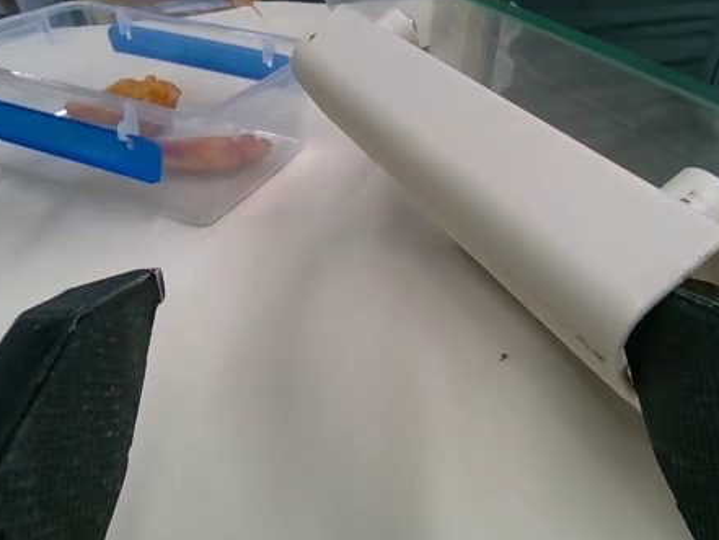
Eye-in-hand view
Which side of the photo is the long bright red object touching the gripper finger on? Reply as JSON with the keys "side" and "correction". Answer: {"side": "right", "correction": "The long object is white, not bright red."}
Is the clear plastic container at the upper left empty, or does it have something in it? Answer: It has something in it.
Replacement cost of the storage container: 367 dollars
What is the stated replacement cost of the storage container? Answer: 367 dollars
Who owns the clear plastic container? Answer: The photo can't show that.
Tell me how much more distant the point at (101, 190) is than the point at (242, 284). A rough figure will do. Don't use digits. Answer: sixty-three millimetres
